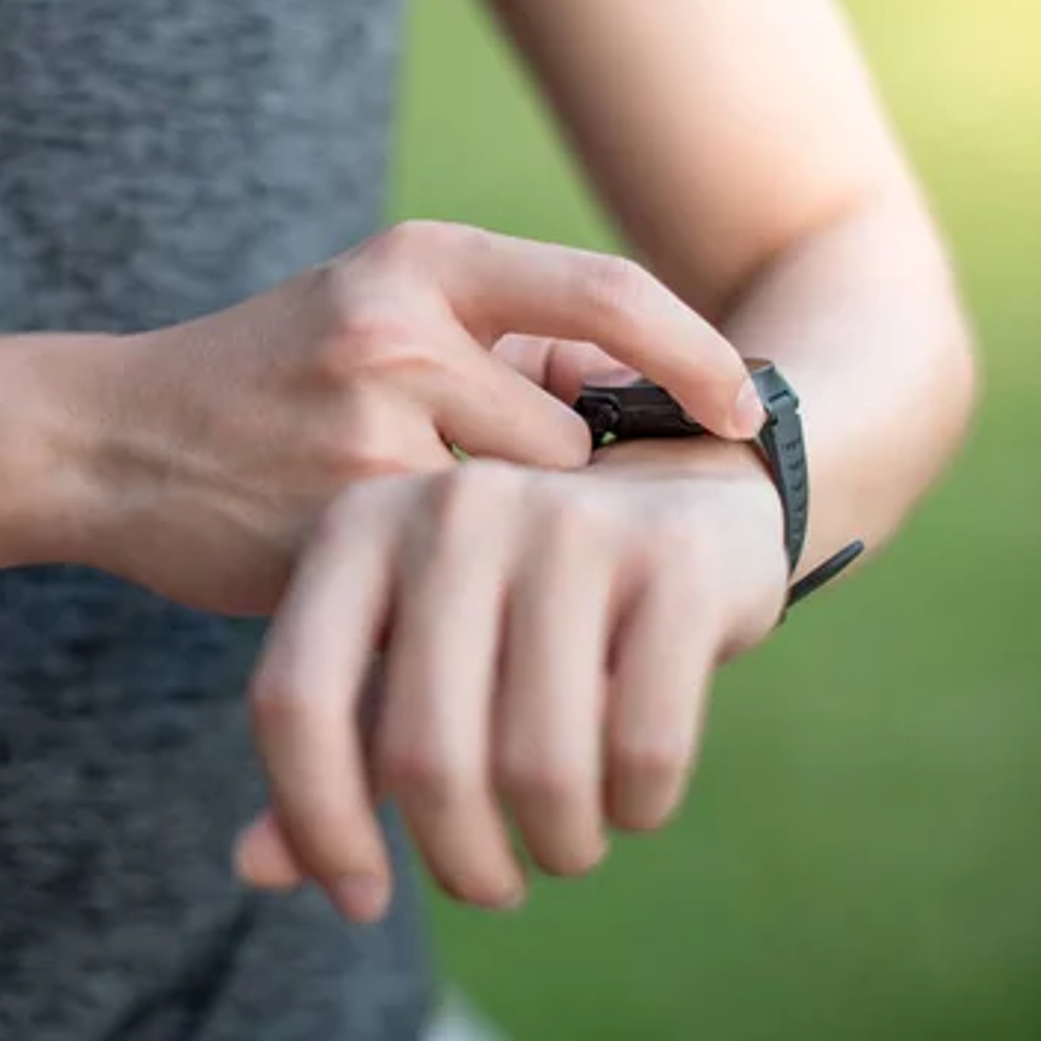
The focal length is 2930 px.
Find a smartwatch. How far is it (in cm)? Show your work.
Location: (770, 442)
Edge pixels: (587, 385), (865, 545)
Span in the image = sqrt((865 - 587)^2 + (545 - 385)^2) = 321 px
Actual span ≈ 7.8 cm
Depth = focal length * actual span / span in the image = 2930 * 7.8 / 321 = 71.2 cm
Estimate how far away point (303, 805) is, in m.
0.621
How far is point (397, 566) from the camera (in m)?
0.639
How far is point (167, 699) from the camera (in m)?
0.843
